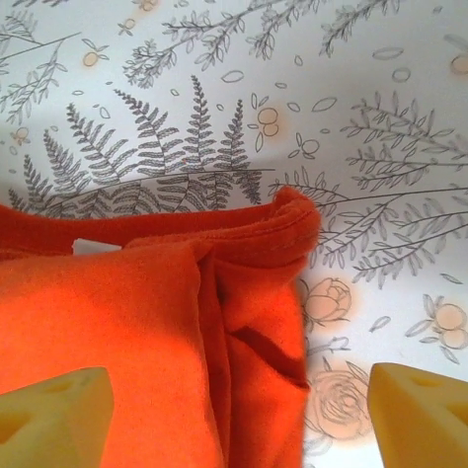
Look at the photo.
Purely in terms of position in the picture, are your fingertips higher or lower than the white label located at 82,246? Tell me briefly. The fingertips are lower in the picture.
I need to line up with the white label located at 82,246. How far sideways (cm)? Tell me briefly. About 7.1cm to the left.
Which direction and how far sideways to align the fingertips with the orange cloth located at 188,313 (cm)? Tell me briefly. 1.6cm to the left or so.
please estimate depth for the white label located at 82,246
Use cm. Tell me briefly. Looks like 17.7cm.
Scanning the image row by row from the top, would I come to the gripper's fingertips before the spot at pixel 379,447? Yes.
